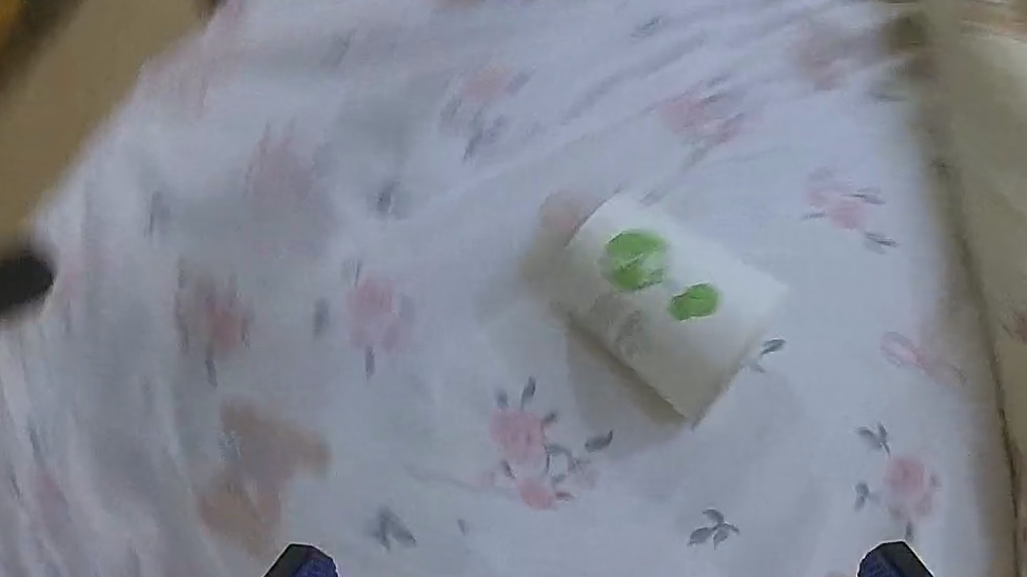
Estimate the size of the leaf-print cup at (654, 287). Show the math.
Real size ≈ 8.1 cm
Endpoints: (579, 227), (746, 362)
Size in pixels = √((746 - 579)² + (362 - 227)²) = 215 px
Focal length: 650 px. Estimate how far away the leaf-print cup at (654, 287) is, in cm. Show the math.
Depth = focal length × real size / size in pixels = 650 × 8.1 / 215 = 24.5 cm
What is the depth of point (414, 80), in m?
0.30
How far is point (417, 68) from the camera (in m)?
0.30
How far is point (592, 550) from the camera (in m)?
0.26
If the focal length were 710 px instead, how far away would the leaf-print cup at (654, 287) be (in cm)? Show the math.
Depth = focal length × real size / size in pixels = 710 × 8.1 / 215 = 26.7 cm
